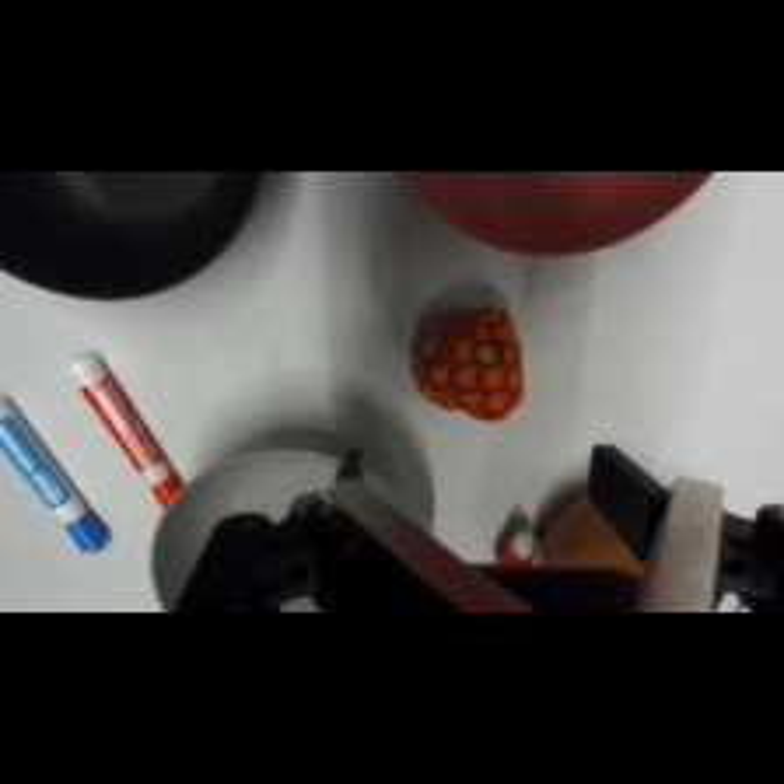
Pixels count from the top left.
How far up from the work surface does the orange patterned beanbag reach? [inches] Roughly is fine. 2 in.
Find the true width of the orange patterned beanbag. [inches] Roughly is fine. 2 in.
